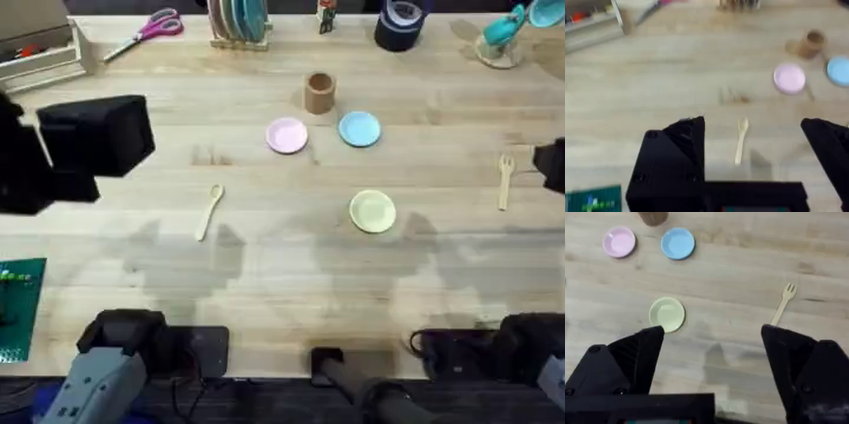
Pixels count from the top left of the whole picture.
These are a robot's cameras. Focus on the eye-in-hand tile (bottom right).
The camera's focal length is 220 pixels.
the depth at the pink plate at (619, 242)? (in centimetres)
approx. 52.3 cm

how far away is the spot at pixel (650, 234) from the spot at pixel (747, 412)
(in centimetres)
approx. 46.2 cm

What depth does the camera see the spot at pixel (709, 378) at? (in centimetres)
approx. 45.7 cm

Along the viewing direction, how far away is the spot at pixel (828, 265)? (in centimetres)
approx. 47.6 cm

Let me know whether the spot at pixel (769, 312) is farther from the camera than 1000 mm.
no

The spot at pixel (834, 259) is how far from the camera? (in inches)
approx. 18.8 in

